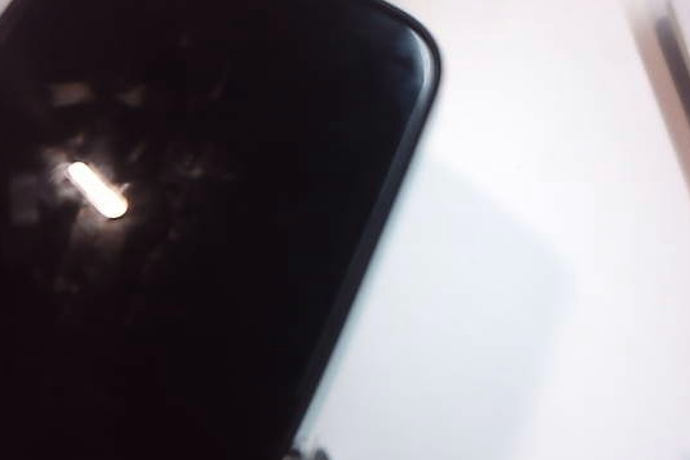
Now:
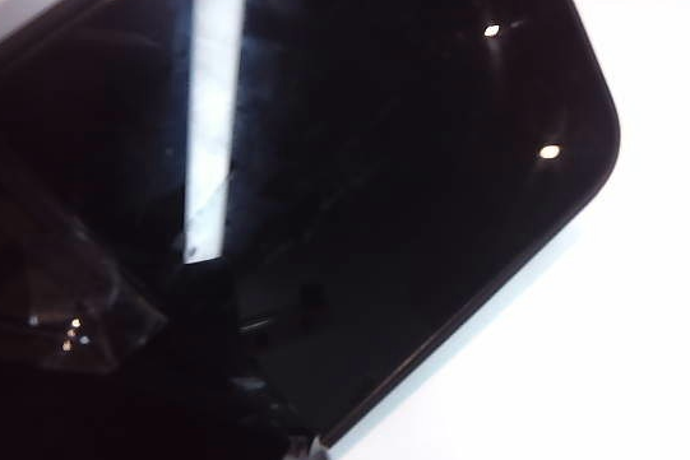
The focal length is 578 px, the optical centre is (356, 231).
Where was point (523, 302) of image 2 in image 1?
[395, 246]
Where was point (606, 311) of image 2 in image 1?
[477, 250]
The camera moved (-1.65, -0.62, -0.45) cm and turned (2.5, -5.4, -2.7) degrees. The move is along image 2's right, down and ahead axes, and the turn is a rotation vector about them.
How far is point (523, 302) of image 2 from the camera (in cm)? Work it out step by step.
Same point in image 1: (395, 246)
Lens distortion: small
With the camera's turn undone = (395, 246) rotated by (-2.5, 5.4, 2.7) degrees = (449, 275)
Shift in x = 449 - 523 = -74 px
Pixels from centre = 449 - 356 = 93 px
Depth = (focal length * move right - pixels from centre * move ahead) / shift = (578 * (-1.65) - 93 * (-0.45)) / (-74) = (-953.7 - (-41.85)) / (-74) = -911.85 / (-74) = 12.3 cm
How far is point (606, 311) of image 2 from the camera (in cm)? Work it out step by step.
Same point in image 1: (477, 250)
Lens distortion: small
With the camera's turn undone = (477, 250) rotated by (-2.5, 5.4, 2.7) degrees = (534, 283)
Shift in x = 534 - 606 = -72 px
Pixels from centre = 534 - 356 = 178 px
Depth = (focal length * move right - pixels from centre * move ahead) / shift = (578 * (-1.65) - 178 * (-0.45)) / (-72) = (-953.7 - (-80.1)) / (-72) = -873.6 / (-72) = 12.1 cm
